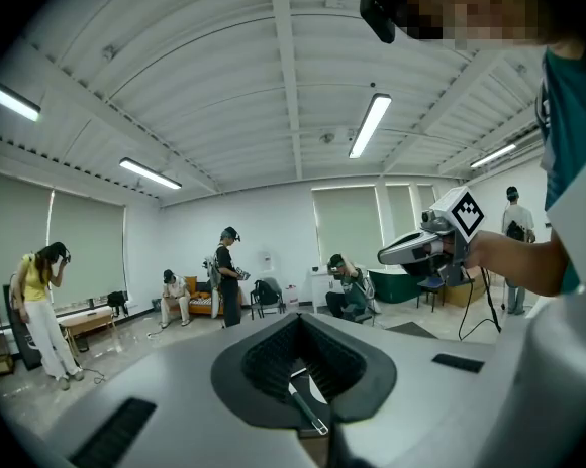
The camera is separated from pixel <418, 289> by 7.9 ft.
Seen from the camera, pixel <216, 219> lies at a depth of 11.6 ft.
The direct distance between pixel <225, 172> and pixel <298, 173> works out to 5.0 ft.
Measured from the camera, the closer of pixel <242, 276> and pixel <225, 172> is pixel <242, 276>.
